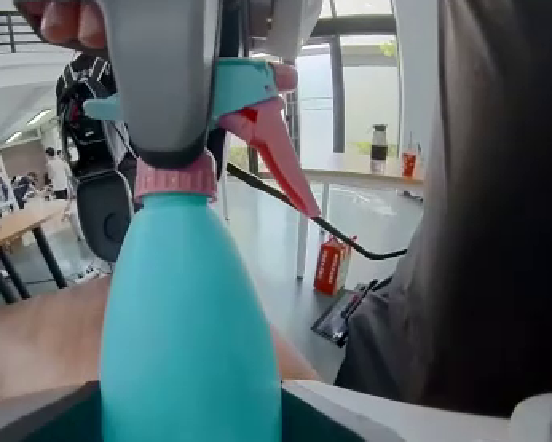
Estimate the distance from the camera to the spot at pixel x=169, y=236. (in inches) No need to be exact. around 3 in
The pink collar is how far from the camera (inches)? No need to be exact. around 4 in
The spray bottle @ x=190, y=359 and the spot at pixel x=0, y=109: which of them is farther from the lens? the spot at pixel x=0, y=109
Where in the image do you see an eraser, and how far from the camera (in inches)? not in the image
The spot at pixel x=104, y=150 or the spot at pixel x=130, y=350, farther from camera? the spot at pixel x=104, y=150
